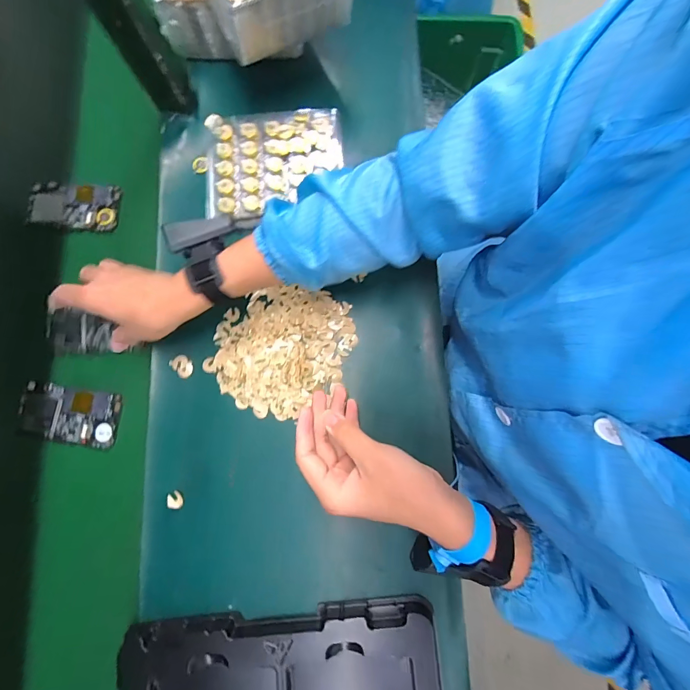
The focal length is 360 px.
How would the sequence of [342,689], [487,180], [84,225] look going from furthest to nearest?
1. [84,225]
2. [342,689]
3. [487,180]

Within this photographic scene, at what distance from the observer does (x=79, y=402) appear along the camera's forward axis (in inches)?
17.59

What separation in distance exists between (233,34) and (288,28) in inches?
2.64

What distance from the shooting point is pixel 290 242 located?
0.35 m

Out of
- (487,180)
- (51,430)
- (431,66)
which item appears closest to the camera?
(487,180)

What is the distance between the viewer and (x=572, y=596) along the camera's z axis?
303mm

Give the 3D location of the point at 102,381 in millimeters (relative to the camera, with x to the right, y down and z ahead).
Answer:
(-308, 46, 463)

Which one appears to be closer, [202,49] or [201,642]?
[201,642]

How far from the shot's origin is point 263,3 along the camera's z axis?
14.67 inches

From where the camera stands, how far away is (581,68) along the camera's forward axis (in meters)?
0.21

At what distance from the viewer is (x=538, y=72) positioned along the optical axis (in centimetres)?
23.1

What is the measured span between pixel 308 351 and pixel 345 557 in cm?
24.6

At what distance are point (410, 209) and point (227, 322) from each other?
0.27 m

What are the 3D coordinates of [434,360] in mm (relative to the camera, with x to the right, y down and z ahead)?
(114, 19, 461)

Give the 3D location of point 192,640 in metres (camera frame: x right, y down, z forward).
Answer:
(-0.162, 0.314, 0.387)

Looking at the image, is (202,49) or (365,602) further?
(202,49)

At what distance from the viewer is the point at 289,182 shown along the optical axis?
0.47 m

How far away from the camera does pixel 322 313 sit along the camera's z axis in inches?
17.78

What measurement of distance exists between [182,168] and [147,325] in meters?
0.24

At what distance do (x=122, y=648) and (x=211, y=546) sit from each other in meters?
0.12

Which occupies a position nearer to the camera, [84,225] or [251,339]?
[251,339]

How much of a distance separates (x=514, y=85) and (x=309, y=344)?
12.13 inches

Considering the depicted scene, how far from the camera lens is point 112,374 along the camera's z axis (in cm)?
46.8
